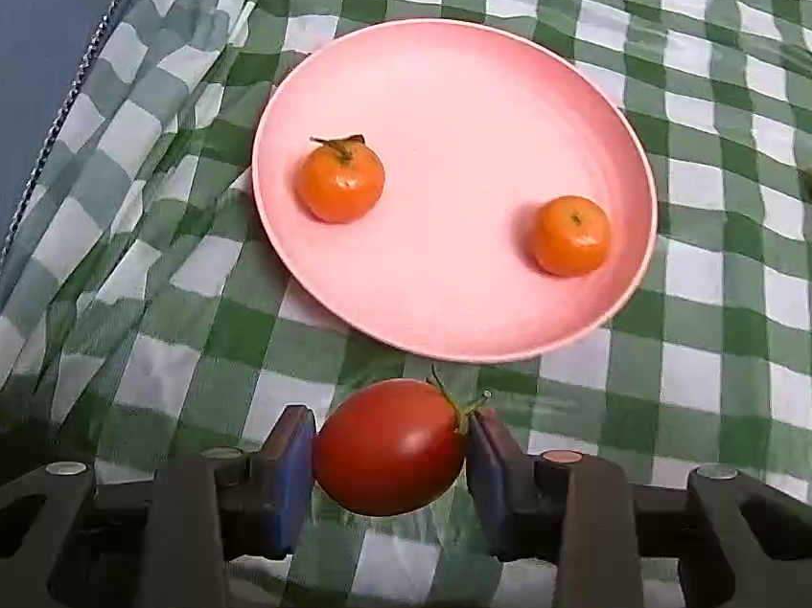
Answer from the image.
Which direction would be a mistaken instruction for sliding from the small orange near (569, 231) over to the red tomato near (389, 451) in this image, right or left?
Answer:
Right
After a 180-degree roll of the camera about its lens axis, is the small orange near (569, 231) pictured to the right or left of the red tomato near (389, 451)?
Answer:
Left
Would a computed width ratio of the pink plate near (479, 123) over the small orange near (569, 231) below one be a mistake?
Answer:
Yes
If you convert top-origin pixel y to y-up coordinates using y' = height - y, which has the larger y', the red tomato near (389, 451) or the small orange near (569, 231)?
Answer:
The small orange
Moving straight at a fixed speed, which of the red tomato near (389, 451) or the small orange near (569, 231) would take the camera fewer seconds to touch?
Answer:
The red tomato
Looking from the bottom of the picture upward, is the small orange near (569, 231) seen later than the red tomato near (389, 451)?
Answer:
Yes
